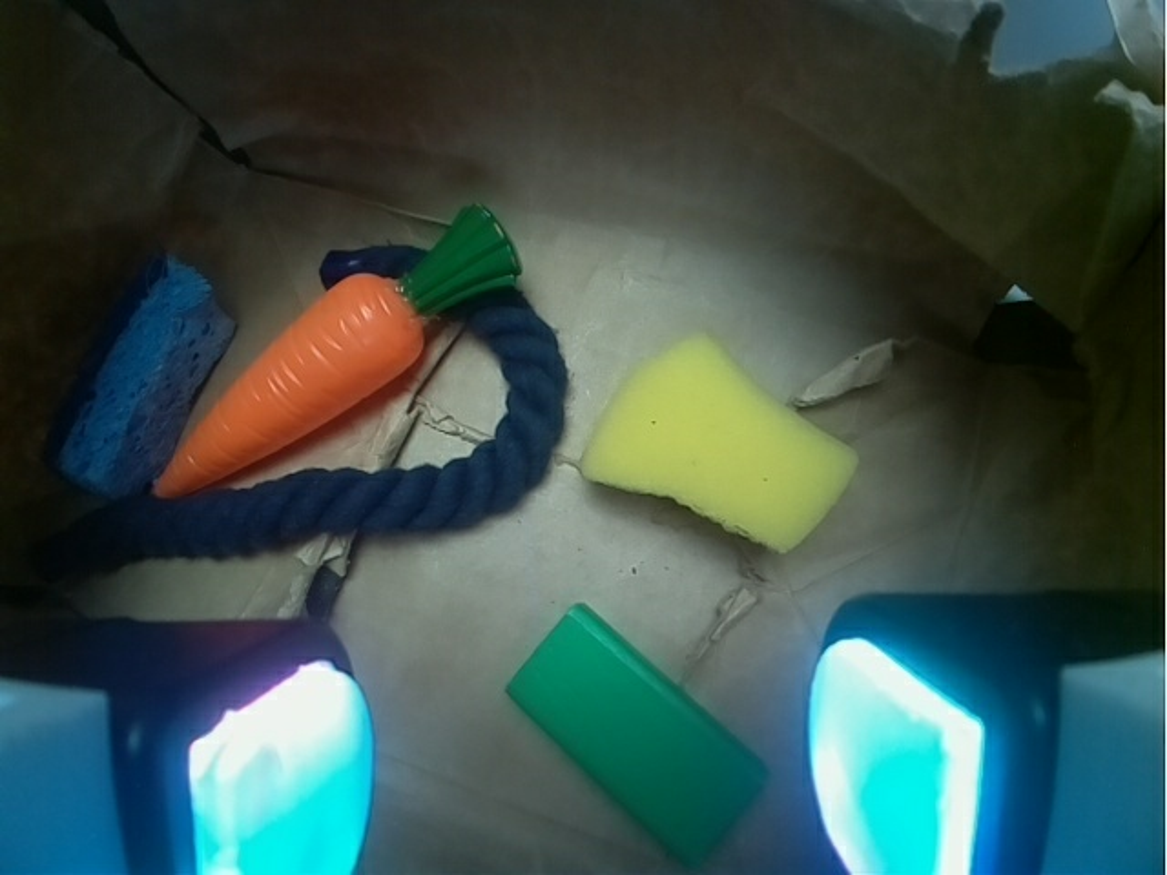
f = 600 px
**Question:** Let me know the depth of the toy carrot.
**Answer:** About 15.9 centimetres.

**Question:** will need to grip the blue sponge at column 143, row 372, how wide is it
**Answer:** About 3.0 centimetres.

**Question:** Which sits further from the lens, the yellow sponge at column 719, row 443 or the blue sponge at column 143, row 372?
**Answer:** The blue sponge.

**Question:** Along its longest axis, how long is the blue sponge at column 143, row 372?
**Answer:** About 6.9 centimetres.

**Question:** what's the real distance the green block at column 633, row 733 to the toy carrot at column 309, row 381
**Answer:** About 12.2 centimetres.

